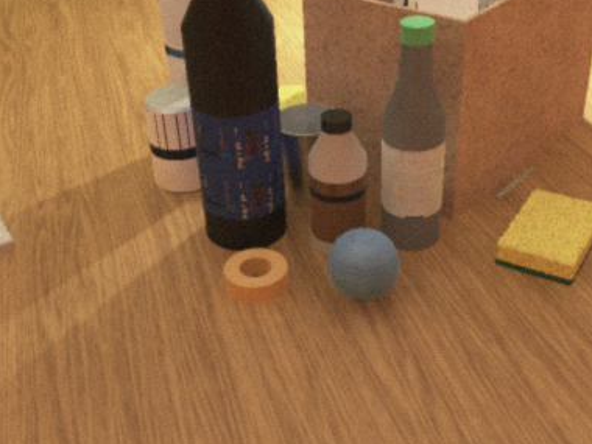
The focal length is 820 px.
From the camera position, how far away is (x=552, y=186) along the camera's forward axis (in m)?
0.933

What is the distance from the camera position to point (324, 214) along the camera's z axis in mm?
817

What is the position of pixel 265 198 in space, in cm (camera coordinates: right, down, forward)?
(-3.1, -2.4, 82.9)

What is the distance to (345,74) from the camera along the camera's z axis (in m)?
0.890

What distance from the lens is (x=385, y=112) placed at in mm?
784

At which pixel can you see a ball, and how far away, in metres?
(363,264), 0.740 metres

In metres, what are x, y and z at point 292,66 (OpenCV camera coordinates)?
(-0.006, -0.237, 1.249)

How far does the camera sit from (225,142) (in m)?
0.784

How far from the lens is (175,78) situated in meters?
0.961

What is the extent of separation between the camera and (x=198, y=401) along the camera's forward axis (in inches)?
26.84

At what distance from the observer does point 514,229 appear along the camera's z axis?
82.1cm

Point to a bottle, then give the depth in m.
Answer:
[413,144], 0.774 m

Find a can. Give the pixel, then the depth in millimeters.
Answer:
(172, 139), 911 millimeters
